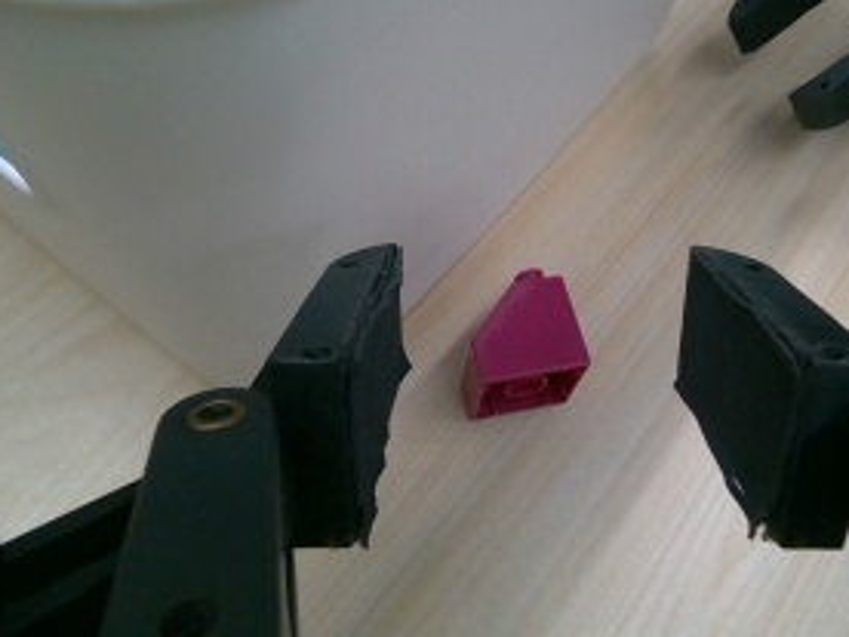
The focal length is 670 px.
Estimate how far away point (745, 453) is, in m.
0.08
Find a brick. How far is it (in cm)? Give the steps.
Position in the image: (530, 349)
Edges: (473, 350), (578, 329)
Span in the image = √((578 − 473)² + (350 − 329)²) = 107 px
Actual span ≈ 3.1 cm
Depth = focal length × actual span / span in the image = 670 × 3.1 / 107 = 19.4 cm
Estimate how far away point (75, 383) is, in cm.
19.6
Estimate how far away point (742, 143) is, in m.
0.28
